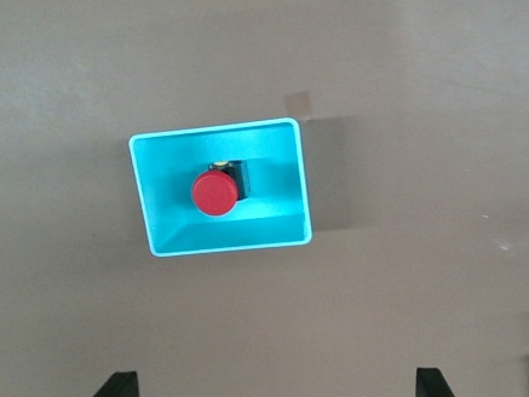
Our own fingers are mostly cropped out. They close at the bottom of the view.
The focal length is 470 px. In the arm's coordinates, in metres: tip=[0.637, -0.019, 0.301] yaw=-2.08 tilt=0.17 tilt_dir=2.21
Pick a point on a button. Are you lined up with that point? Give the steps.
Button: pixel (216, 193)
Going straight down, the gripper lands at: (321, 189)
Offset right in the image: about -0.084 m
Offset up in the image: about 0.016 m
Image right, in the arm's axes = (cos(yaw), sin(yaw)) = (cos(-2.08), sin(-2.08)) = (-0.487, -0.873)
Image up, in the arm's axes = (-sin(yaw), cos(yaw)) = (0.873, -0.487)
Move = offset right * image right + offset up * image up = -0.084 * (-0.487, -0.873) + 0.016 * (0.873, -0.487) = (0.055, 0.066) m
New position = tip + move = (0.637, -0.019) + (0.055, 0.066) = (0.692, 0.047) m
Length of the move = sqrt(0.055^2 + 0.066^2) = 0.086 m
Lined up (within 0.02 m)? 0.086 >= 0.02, so no
